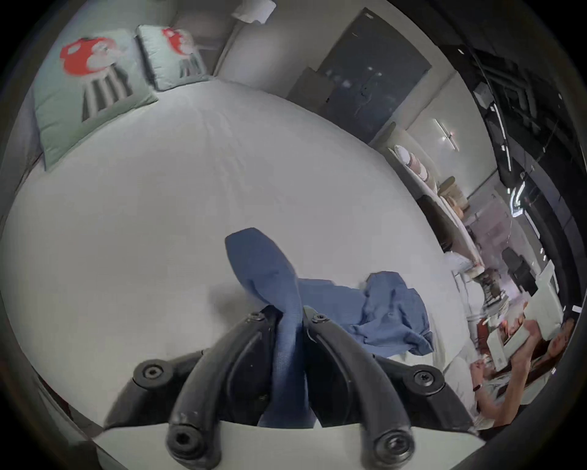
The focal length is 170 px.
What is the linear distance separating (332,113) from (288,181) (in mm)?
2707

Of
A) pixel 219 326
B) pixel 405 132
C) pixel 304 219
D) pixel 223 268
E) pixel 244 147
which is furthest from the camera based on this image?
pixel 405 132

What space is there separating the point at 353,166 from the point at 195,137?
1.917ft

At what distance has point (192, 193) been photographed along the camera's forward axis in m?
0.237

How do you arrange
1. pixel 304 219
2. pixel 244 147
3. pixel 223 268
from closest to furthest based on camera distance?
1. pixel 223 268
2. pixel 304 219
3. pixel 244 147

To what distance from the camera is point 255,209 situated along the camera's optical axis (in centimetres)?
27.9

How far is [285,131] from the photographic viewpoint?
55.0cm

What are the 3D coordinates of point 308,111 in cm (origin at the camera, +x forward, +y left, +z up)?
(97.5, -9.6, 82.1)

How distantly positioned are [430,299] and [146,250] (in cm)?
65.4

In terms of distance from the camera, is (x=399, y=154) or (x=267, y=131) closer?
(x=267, y=131)

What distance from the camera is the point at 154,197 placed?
0.200 m

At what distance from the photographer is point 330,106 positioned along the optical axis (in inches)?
86.07

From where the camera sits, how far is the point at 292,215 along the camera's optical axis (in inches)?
12.24

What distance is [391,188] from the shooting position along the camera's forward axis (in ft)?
2.505

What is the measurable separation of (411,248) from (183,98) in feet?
3.150

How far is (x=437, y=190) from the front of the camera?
328.9 centimetres

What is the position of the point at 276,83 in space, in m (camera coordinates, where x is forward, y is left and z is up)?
(1.830, 0.249, 2.117)

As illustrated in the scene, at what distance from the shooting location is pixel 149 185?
204 mm

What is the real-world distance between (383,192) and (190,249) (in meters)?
0.717

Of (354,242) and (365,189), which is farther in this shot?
(365,189)

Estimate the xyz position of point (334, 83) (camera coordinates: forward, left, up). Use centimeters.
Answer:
(131.6, -42.3, 156.6)

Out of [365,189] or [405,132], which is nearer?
[365,189]

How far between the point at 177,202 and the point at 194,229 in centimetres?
5.6
